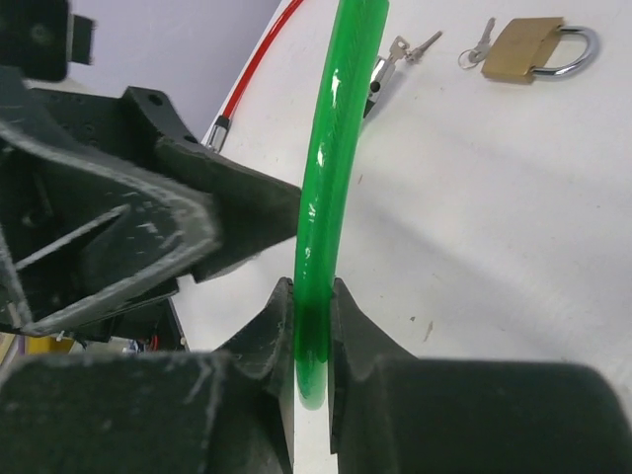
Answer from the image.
(1) Quick one: point 521,100 or point 112,293, which is farther out from the camera? Reply in plain English.
Solution: I'd go with point 521,100.
(2) Quick one: point 146,50 or point 324,428, which is farther out from the camera? Reply in plain English.
Solution: I'd go with point 146,50.
(3) Quick one: point 453,148 or point 574,418, which is farther out from the camera? Reply in plain English.
Solution: I'd go with point 453,148.
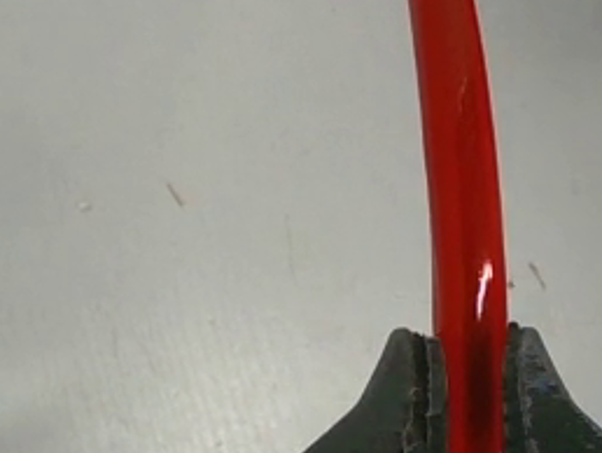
(4) Quick one: point 575,24 or point 47,64, which is farther out from the camera? Reply in plain English.
Solution: I'd go with point 575,24.
